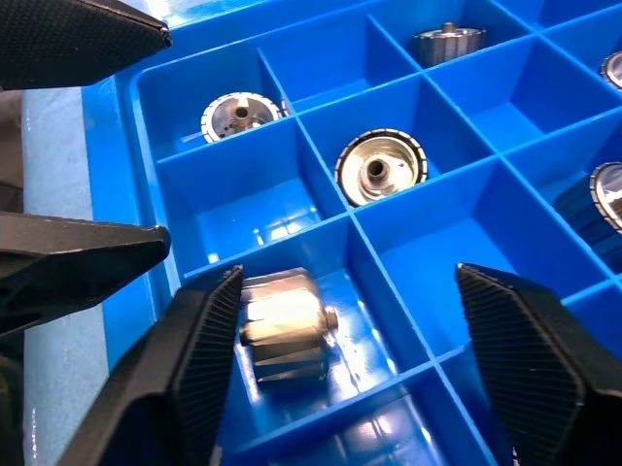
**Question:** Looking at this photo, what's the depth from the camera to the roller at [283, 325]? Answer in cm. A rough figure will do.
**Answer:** 11 cm

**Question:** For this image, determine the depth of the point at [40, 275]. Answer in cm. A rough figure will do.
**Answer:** 7 cm

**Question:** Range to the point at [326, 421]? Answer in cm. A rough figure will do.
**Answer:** 10 cm

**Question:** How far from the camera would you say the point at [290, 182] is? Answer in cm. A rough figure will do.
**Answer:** 18 cm

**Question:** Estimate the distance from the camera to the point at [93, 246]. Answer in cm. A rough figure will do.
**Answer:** 7 cm

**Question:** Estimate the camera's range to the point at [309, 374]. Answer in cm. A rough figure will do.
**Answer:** 12 cm

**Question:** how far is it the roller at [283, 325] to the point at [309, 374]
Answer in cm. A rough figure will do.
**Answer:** 2 cm

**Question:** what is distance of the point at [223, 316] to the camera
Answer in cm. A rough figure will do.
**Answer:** 8 cm

